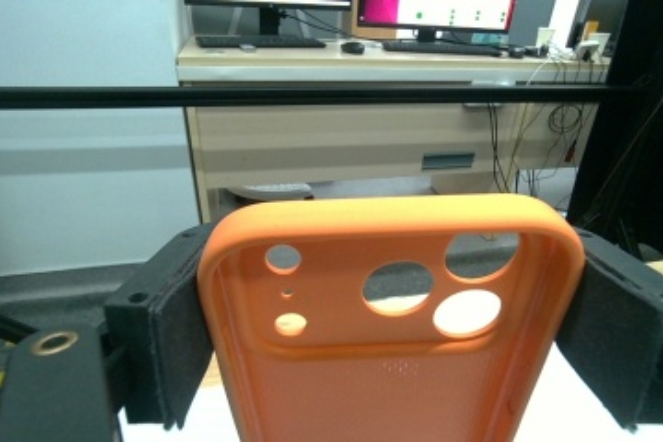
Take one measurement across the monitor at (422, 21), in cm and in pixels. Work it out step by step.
True size ≈ 63.7 cm
Opposite edges: (358, 21), (511, 21)
Apparent size = 511 - 358 = 153 px
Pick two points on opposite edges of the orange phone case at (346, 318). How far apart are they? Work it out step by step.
True size ≈ 6.9 cm
Opposite edges: (207, 318), (560, 318)
Apparent size = 560 - 207 = 353 px
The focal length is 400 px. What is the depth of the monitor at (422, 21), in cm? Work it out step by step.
Depth = focal length × true size / apparent size = 400 × 63.7 / 153 = 166.5 cm
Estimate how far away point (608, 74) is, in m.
1.209
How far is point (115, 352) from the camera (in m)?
0.063
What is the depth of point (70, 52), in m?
1.052
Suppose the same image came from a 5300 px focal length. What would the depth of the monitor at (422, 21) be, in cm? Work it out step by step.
Depth = focal length × true size / apparent size = 5300 × 63.7 / 153 = 2206.6 cm
